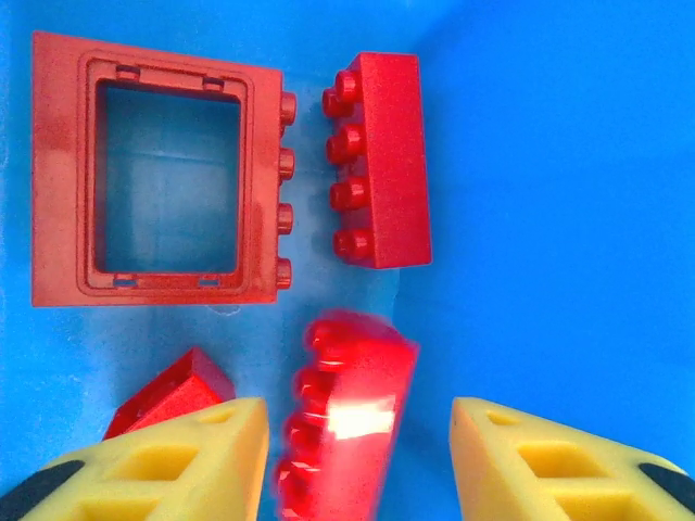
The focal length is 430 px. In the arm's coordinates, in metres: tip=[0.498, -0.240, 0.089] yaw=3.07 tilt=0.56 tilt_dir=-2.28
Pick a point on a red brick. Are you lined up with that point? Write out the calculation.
Red brick: at (342, 418)
Going straight down, the gripper lands at: (336, 398)
Gap right in the picture ≈ 0.001 m
Gap up in the picture ≈ -0.006 m
Picture right, in the arm's axes = (cos(yaw), sin(yaw)) = (cos(3.07), sin(3.07)) = (-0.997, 0.072)
Picture up, in the arm's axes = (-sin(yaw), cos(yaw)) = (-0.072, -0.997)
Move = gap right × picture right + gap up × picture up = 0.001 × (-0.997, 0.072) + (-0.006) × (-0.072, -0.997) = (-0.001, 0.006) m
New position = tip + move = (0.498, -0.240) + (-0.001, 0.006) = (0.497, -0.234) m
Length of the move = √((-0.001)² + 0.006²) = 0.006 m
Lined up (within 0.02 m)? 0.006 < 0.02, so yes
